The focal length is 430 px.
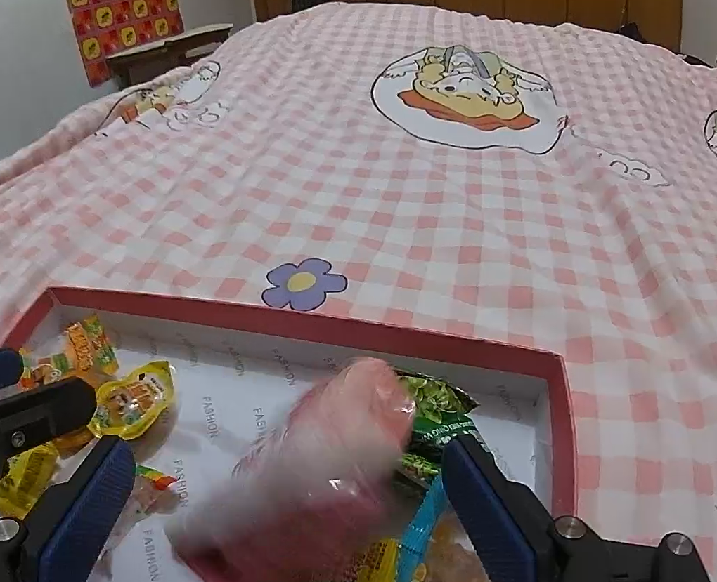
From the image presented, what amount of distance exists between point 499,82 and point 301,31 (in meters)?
0.379

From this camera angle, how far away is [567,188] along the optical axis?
14.31 inches

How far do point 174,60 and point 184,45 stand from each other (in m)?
0.094

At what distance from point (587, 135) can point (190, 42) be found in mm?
1986

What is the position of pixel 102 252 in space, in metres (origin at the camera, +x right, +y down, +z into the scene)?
(-0.194, -0.033, 0.288)

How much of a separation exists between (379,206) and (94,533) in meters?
0.301

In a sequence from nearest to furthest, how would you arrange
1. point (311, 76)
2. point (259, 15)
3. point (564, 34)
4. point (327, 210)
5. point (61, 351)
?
1. point (61, 351)
2. point (327, 210)
3. point (311, 76)
4. point (564, 34)
5. point (259, 15)

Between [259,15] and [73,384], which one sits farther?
[259,15]

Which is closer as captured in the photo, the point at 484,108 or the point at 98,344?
the point at 98,344

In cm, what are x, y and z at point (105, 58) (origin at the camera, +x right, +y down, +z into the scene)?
(-117.0, -117.4, 161.9)

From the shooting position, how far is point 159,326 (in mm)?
208

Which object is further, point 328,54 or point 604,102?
point 328,54

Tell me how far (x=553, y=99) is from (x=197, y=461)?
61.2 centimetres

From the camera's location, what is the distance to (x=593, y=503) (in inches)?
5.63

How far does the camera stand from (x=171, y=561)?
0.132 metres

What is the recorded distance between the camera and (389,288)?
0.837 ft

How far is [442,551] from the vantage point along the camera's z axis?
4.47 inches

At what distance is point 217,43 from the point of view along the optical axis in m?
1.972

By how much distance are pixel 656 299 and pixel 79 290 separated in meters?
0.355

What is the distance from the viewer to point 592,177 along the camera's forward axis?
14.17 inches

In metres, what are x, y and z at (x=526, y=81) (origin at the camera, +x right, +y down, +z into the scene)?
(0.266, -0.317, 0.570)

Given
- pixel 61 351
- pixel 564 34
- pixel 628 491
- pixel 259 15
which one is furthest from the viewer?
pixel 259 15

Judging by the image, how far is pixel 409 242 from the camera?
29.6 cm
